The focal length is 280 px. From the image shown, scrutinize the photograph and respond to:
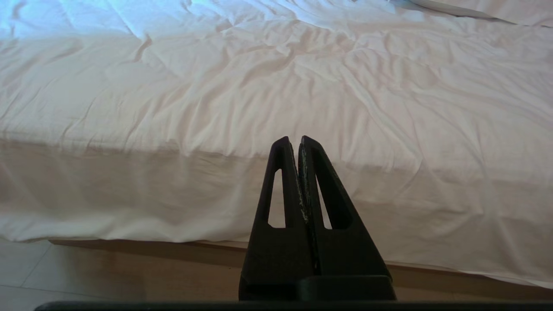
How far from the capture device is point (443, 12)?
76.7cm

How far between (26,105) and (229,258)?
0.630 metres

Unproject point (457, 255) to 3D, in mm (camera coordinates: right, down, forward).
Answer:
(314, 172, 482)

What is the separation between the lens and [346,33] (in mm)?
655

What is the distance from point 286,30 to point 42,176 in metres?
0.569

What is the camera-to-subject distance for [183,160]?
1.403 feet

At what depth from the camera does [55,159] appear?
0.454 meters

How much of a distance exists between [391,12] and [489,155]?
531mm

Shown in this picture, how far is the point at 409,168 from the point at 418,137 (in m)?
0.052

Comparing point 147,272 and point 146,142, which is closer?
point 146,142

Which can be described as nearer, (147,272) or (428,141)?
(428,141)

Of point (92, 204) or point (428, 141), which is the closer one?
point (428, 141)

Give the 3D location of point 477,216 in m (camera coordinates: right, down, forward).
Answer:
(0.299, 0.089, 0.413)

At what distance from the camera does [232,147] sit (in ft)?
1.360

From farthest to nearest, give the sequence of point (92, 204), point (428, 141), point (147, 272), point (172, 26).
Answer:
point (147, 272) > point (172, 26) > point (92, 204) > point (428, 141)

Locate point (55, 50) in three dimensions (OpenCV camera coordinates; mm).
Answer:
(-434, -207, 551)

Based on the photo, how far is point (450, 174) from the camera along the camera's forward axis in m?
0.394

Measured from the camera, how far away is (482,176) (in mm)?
391

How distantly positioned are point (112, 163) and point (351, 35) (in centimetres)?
55.8

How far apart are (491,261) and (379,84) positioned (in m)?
0.363

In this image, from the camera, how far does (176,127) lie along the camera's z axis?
0.426 metres

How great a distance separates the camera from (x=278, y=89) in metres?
0.466

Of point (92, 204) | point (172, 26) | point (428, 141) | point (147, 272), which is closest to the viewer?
point (428, 141)
